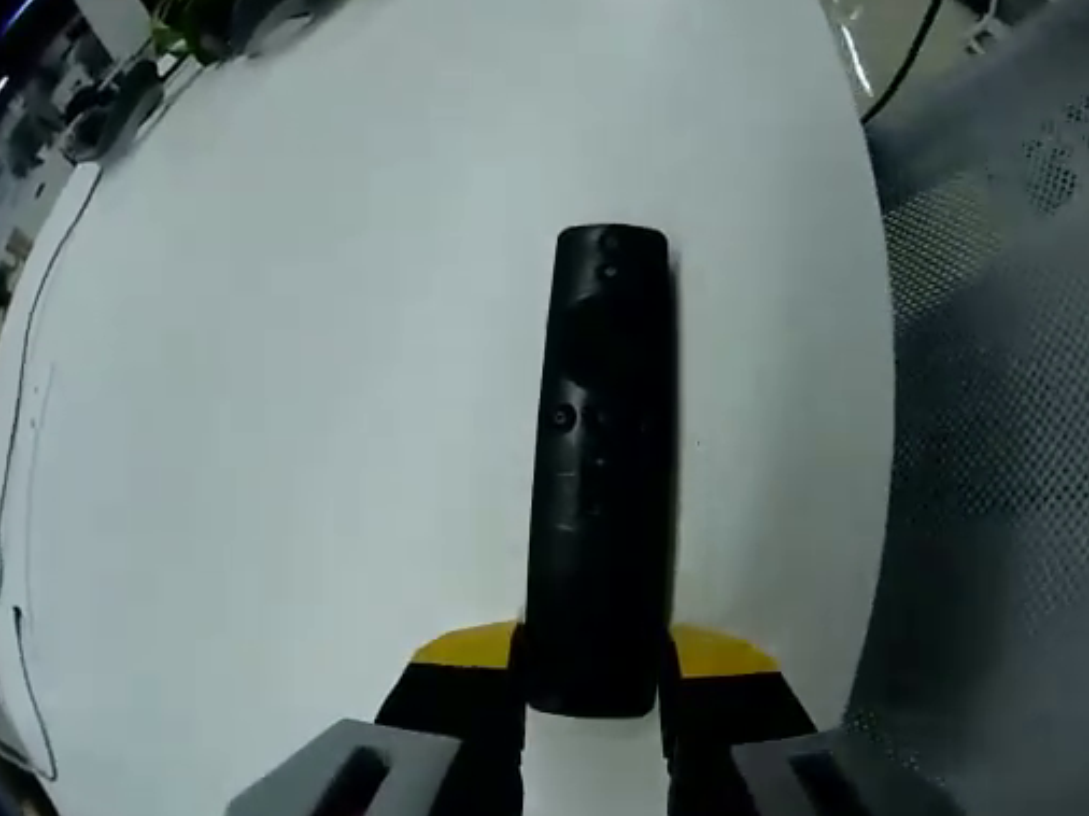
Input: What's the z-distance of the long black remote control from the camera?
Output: About 4.5 inches.
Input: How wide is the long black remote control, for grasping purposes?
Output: About 1.4 inches.
